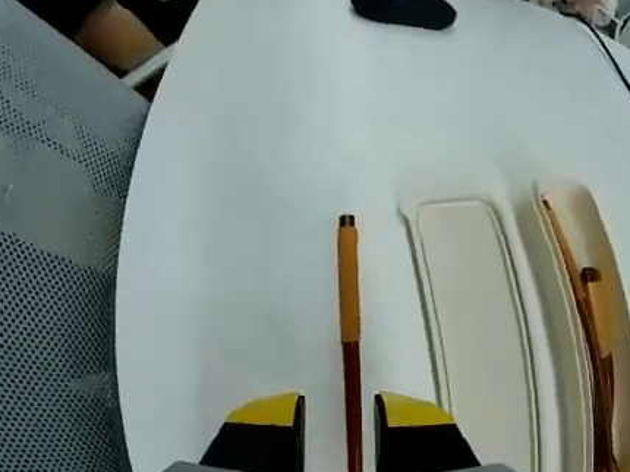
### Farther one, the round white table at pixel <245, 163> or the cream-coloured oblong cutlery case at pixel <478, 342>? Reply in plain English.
Of the pair the round white table at pixel <245, 163> and the cream-coloured oblong cutlery case at pixel <478, 342>, the one farther out is the round white table.

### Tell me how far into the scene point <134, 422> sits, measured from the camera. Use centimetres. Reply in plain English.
The z-distance from the camera to point <134, 422> is 12.3 cm.

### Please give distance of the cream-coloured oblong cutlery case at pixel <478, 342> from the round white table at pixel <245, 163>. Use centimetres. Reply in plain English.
The cream-coloured oblong cutlery case at pixel <478, 342> and the round white table at pixel <245, 163> sit about 16.1 cm from each other.

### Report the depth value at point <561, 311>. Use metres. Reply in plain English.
The camera sees point <561, 311> at a depth of 0.127 m.

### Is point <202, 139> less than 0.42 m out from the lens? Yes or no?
Yes

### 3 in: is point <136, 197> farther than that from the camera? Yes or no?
Yes

